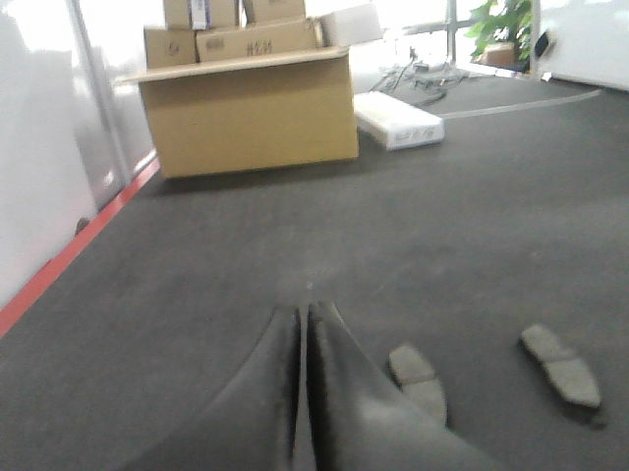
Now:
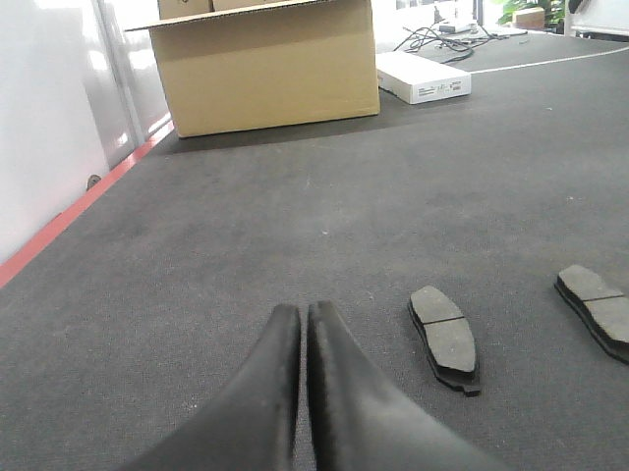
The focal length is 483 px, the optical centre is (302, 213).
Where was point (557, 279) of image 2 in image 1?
[520, 338]
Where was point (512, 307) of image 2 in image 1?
[479, 365]
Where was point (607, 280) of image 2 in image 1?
[563, 340]
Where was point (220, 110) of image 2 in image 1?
[206, 153]
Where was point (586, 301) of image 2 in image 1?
[544, 362]
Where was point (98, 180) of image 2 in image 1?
[87, 223]
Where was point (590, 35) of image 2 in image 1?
[554, 80]
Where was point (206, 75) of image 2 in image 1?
[193, 120]
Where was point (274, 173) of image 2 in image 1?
[259, 220]
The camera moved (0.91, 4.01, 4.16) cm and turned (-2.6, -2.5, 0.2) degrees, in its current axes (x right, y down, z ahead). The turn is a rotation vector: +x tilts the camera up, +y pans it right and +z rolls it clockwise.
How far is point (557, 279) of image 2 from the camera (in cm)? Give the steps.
Match in image 1: (520, 338)
Lens distortion: small
Corrected for the turn = (520, 338) rotated by (2.6, 2.5, -0.2) degrees = (544, 316)
Shift in y = 316 − 279 = 37 px
Pixels from centre = 316 − 213 = 103 px
Depth = (focal length × move down − pixels from centre × move ahead) / shift = (483 × 4.01 − 103 × 4.16) / 37 = (1936.83 − 428.48) / 37 = 1508.35 / 37 = 40.8 cm
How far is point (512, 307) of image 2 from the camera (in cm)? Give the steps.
Match in image 1: (479, 365)
Lens distortion: small
Corrected for the turn = (479, 365) rotated by (2.6, 2.5, -0.2) degrees = (501, 343)
Shift in y = 343 − 307 = 36 px
Pixels from centre = 343 − 213 = 130 px
Depth = (focal length × move down − pixels from centre × move ahead) / shift = (483 × 4.01 − 130 × 4.16) / 36 = (1936.83 − 540.8) / 36 = 1396.03 / 36 = 38.8 cm
